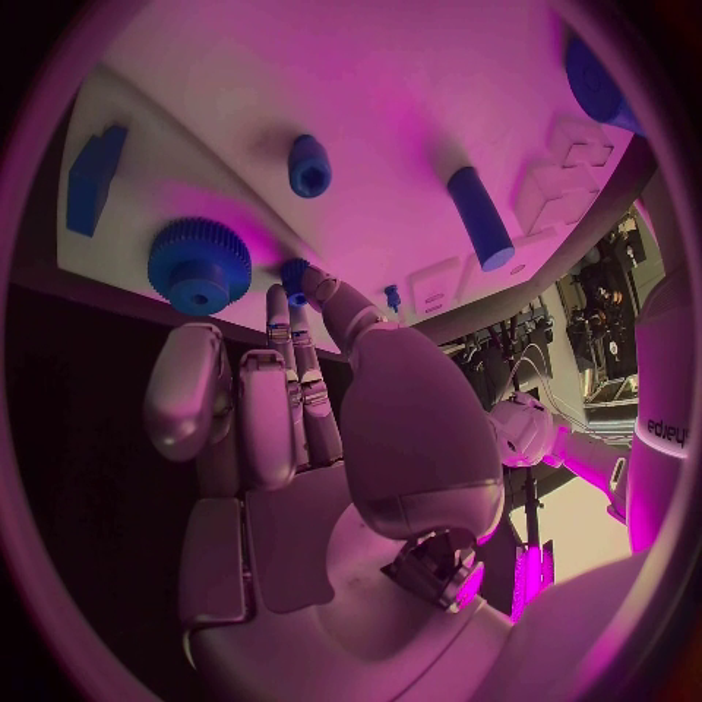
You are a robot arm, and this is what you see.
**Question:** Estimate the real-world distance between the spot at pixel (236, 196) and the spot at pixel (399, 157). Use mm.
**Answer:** approximately 75 mm

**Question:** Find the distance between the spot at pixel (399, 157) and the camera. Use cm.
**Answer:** approximately 6.7 cm

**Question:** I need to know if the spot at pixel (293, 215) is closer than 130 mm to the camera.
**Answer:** yep

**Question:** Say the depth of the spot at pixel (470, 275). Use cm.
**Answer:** approximately 18.6 cm

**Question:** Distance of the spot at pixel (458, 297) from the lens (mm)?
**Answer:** approximately 249 mm

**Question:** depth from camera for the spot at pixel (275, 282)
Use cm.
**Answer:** approximately 14.4 cm

